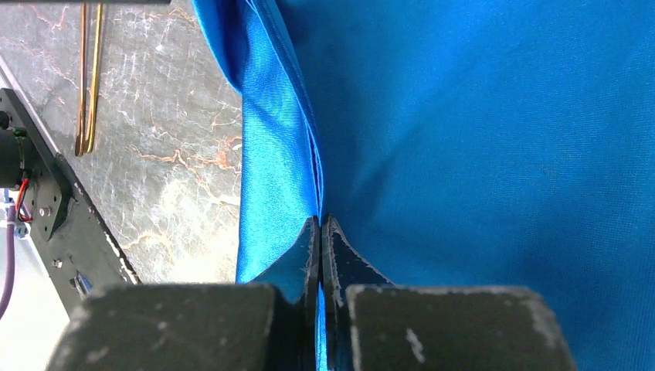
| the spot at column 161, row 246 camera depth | 0.25 m |
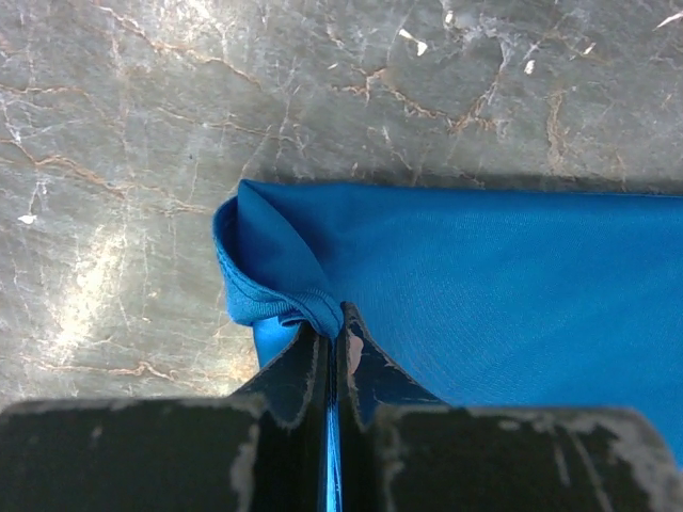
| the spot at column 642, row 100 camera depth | 0.13 m |
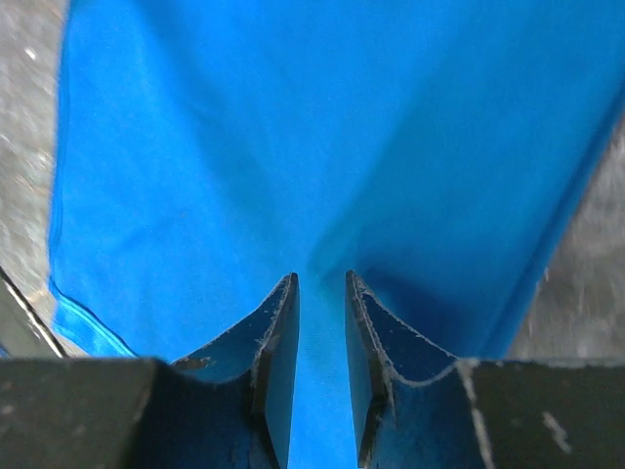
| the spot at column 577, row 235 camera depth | 0.12 m |
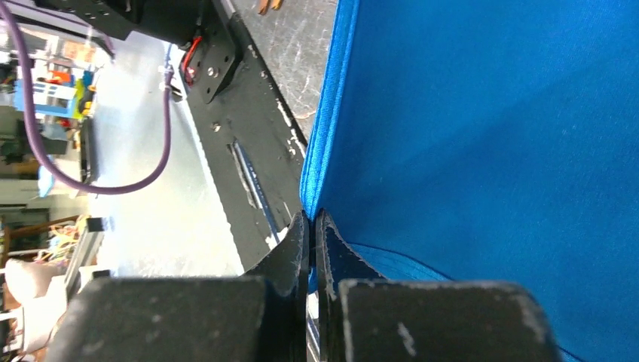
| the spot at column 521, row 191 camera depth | 0.14 m |
